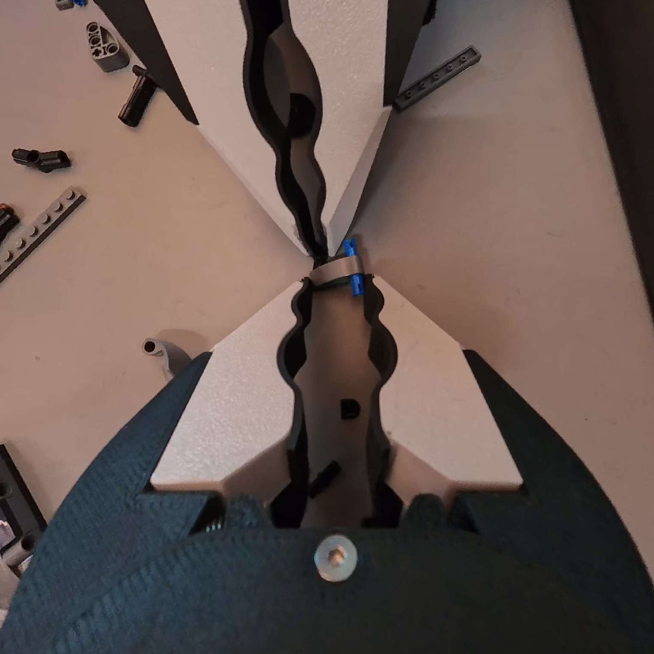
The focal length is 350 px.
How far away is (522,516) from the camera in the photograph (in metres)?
0.057

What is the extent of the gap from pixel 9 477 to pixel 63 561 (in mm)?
136

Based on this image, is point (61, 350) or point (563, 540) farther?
point (61, 350)

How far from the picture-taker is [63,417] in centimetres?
15.8

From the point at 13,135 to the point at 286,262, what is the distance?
0.161m

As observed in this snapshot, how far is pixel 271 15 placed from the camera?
0.333 ft

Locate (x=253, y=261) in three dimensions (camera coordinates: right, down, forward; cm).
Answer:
(-3.3, -3.1, 16.0)

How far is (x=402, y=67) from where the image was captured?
9.1 centimetres

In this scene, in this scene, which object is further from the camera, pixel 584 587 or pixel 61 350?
pixel 61 350

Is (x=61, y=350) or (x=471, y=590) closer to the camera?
(x=471, y=590)

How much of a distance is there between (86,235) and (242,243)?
0.077 m

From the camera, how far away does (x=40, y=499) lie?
15.4 centimetres

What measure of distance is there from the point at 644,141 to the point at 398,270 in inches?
4.56

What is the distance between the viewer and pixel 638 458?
0.435ft

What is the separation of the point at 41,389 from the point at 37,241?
0.231 ft

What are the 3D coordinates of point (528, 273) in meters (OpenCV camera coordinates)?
(0.089, -0.024, 0.147)

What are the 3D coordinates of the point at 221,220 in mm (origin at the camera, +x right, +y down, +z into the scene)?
(-49, -52, 165)

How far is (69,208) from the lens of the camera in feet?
0.558

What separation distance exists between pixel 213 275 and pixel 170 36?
8.8cm

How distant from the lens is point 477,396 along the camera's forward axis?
0.260 feet

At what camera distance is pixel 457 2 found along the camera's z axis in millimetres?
169
